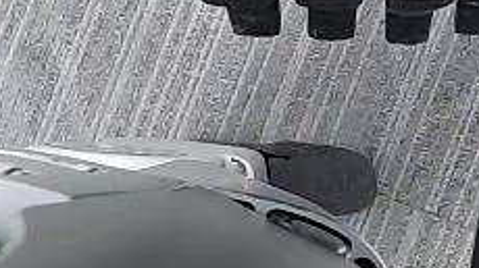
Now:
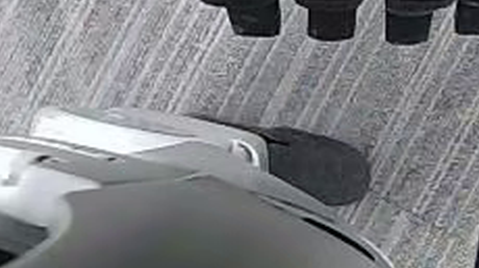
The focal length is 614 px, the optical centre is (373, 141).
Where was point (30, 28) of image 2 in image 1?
[27, 78]
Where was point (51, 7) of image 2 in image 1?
[45, 55]
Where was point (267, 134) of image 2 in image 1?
[267, 149]
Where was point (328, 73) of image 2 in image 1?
[322, 81]
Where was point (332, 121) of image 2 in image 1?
[332, 128]
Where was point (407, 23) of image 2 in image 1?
on the gripper
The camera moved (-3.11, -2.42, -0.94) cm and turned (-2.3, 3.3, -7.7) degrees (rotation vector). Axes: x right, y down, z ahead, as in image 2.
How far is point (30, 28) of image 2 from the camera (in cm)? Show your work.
In image 1: (27, 78)
Lens distortion: small
Corrected for the turn = (27, 78) rotated by (2.3, -3.3, 7.7) degrees = (-10, 0)
Disparity in x = -10 - 30 = -40 px
Pixels from centre = -10 - 373 = -383 px
Depth = (focal length * move right - pixels from centre * move ahead) / disparity = (614 * (-3.11) - (-383) * (-0.94)) / (-40) = (-1909.54 - 360.02) / (-40) = -2269.56 / (-40) = 56.7 cm
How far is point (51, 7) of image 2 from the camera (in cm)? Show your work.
In image 1: (45, 55)
Lens distortion: small
Corrected for the turn = (45, 55) rotated by (2.3, -3.3, 7.7) degrees = (12, -21)
Disparity in x = 12 - 51 = -39 px
Pixels from centre = 12 - 373 = -361 px
Depth = (focal length * move right - pixels from centre * move ahead) / disparity = (614 * (-3.11) - (-361) * (-0.94)) / (-39) = (-1909.54 - 339.34) / (-39) = -2248.88 / (-39) = 57.7 cm
